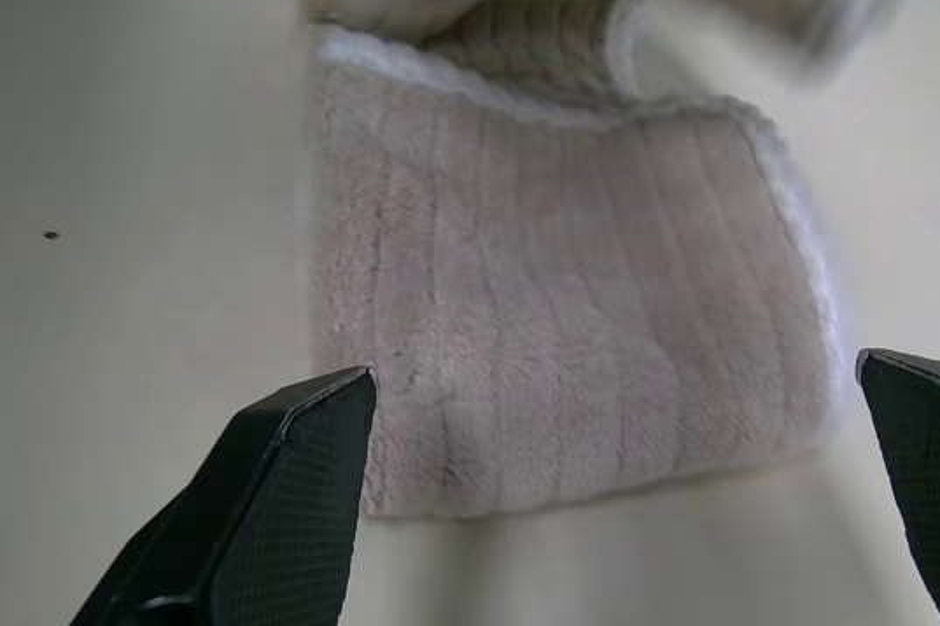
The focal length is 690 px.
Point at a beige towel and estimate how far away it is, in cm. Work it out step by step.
Pixel: (585, 292)
Edges: (315, 282), (815, 220)
Size in pixels = sqrt((815 - 315)**2 + (282 - 220)**2) = 504 px
True size ~ 12.0 cm
Depth = focal length * true size / size in pixels = 690 * 12.0 / 504 = 16.4 cm
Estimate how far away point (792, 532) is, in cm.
14.9
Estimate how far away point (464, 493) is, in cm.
13.4
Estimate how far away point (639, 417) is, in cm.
14.6
